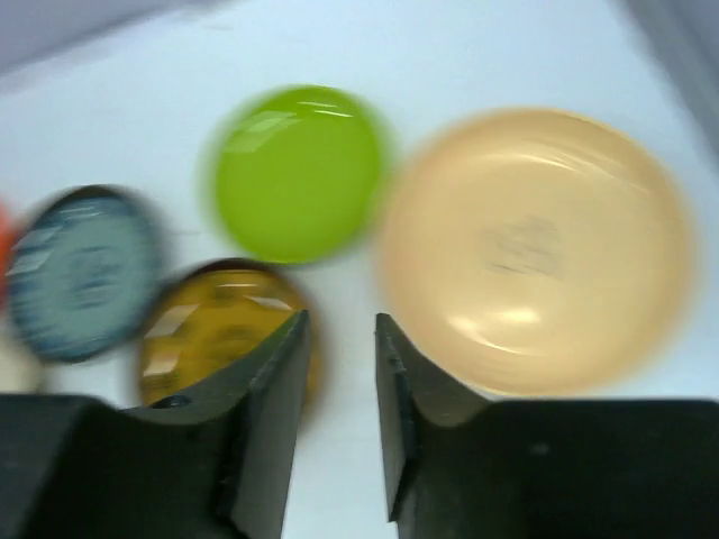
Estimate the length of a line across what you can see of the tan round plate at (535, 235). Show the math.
Real size: about 20.5 cm
Edges: (380, 252), (692, 252)
Apparent size = 692 - 380 = 312 px
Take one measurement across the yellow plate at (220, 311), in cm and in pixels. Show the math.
Real size: about 12.7 cm
Edges: (140, 366), (278, 276)
Apparent size = sqrt((278 - 140)^2 + (366 - 276)^2) = 165 px
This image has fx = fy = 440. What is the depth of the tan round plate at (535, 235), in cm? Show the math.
Depth = focal length * real size / apparent size = 440 * 20.5 / 312 = 28.9 cm
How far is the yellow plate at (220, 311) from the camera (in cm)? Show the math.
Depth = focal length * real size / apparent size = 440 * 12.7 / 165 = 33.9 cm
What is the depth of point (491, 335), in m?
0.298
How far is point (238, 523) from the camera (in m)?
0.077
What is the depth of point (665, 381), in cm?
27.6
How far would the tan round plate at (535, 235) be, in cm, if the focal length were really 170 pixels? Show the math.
Depth = focal length * real size / apparent size = 170 * 20.5 / 312 = 11.2 cm
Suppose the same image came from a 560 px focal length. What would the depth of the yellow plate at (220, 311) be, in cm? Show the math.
Depth = focal length * real size / apparent size = 560 * 12.7 / 165 = 43.1 cm
